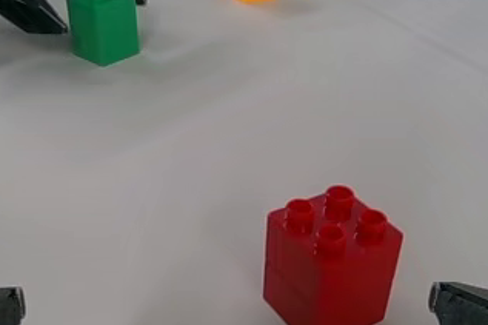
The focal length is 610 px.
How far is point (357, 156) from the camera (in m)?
0.289
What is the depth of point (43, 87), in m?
0.361
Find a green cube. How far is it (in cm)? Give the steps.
Pixel: (103, 10)
Opposite edges: (71, 27), (135, 19)
Apparent size = sqrt((135 - 71)^2 + (27 - 19)^2) = 64 px
Physical size: about 4.0 cm
Distance from the camera = focal length * physical size / apparent size = 610 * 4.0 / 64 = 38.1 cm
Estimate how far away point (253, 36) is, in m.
0.418
